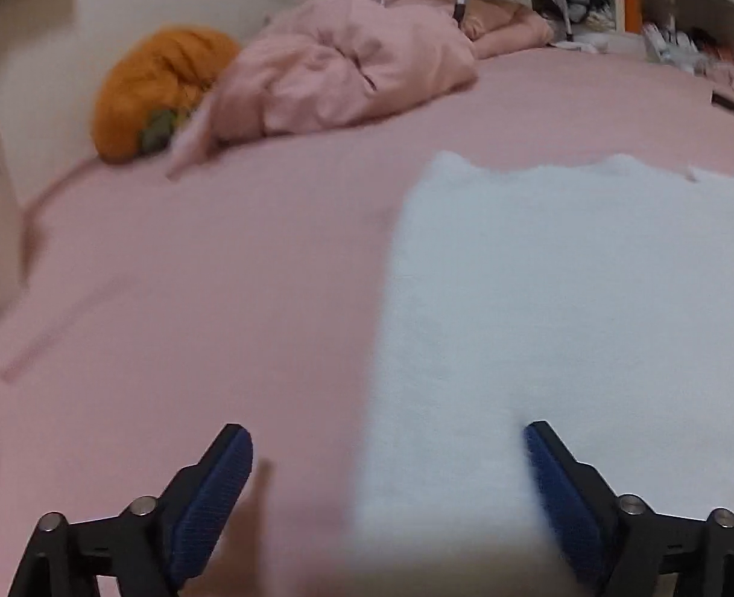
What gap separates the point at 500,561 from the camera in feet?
0.273

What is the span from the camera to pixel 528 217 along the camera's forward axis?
18.5cm

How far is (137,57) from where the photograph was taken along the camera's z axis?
47.9 centimetres

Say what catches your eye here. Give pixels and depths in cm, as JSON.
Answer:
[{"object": "orange cushion", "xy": [155, 92], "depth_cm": 47.1}, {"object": "pink bedsheet", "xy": [203, 309], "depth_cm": 20.7}, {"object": "white folded cloth", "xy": [595, 309], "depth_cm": 13.8}]

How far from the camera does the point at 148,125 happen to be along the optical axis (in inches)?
19.18

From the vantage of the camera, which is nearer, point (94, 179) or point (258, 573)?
point (258, 573)

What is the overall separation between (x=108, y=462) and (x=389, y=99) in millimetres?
433

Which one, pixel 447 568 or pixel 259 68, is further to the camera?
pixel 259 68

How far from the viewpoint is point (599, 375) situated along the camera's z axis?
118mm

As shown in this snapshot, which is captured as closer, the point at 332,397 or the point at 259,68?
the point at 332,397

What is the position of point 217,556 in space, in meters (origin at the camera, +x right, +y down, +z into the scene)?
(-0.055, 0.090, 0.102)

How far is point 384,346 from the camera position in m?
0.146

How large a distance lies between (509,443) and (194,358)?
0.509 ft

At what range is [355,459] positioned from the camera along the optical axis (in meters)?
0.127

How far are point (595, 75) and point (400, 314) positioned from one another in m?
0.741

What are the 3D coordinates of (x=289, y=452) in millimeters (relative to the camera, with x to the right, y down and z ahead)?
(-30, 59, 133)

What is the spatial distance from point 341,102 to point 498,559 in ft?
1.460

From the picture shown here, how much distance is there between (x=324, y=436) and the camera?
0.445ft
